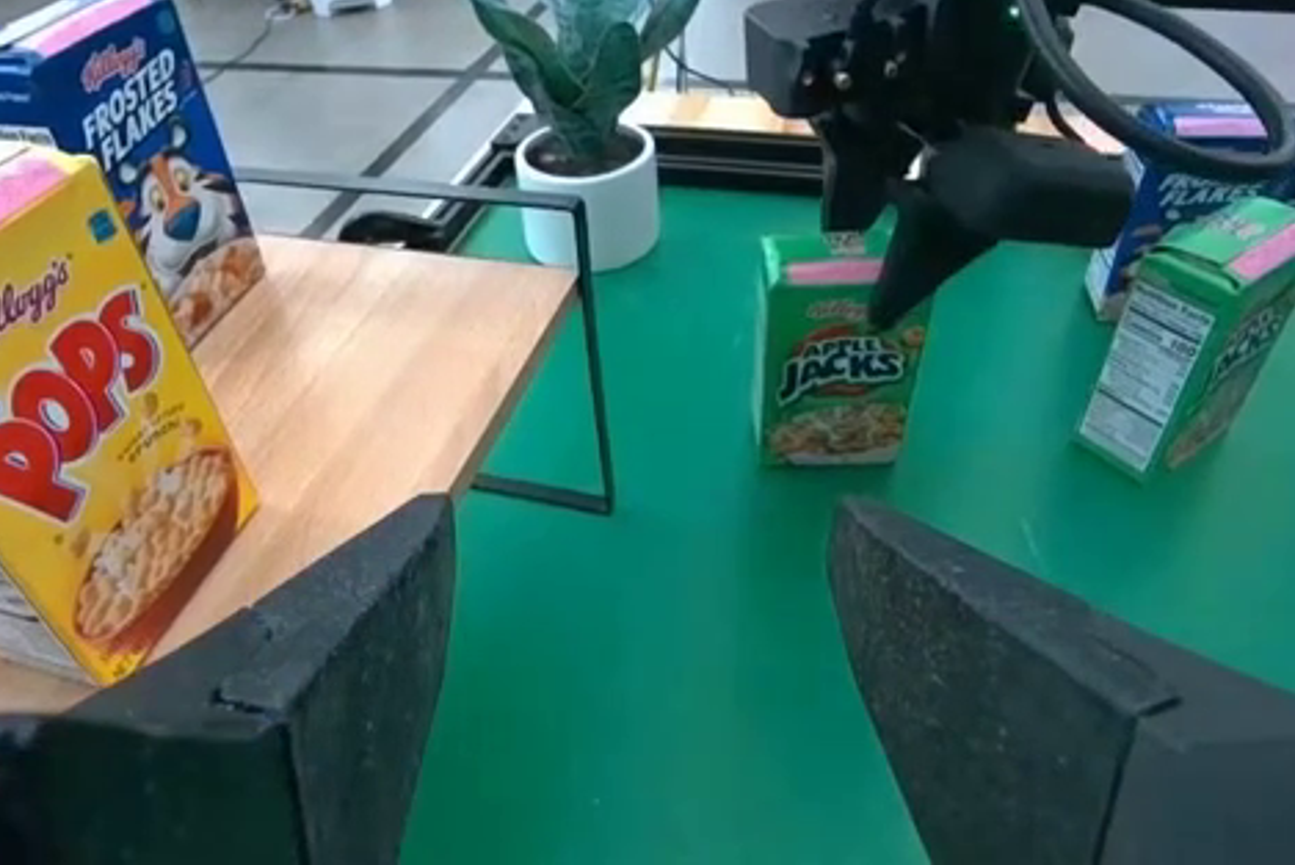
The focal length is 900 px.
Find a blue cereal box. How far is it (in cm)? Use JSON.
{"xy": [73, 81], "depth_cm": 28.9}
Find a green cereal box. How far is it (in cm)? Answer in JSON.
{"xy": [1227, 272], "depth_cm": 37.2}
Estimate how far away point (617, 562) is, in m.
0.440
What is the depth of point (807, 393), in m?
0.445
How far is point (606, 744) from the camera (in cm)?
36.8
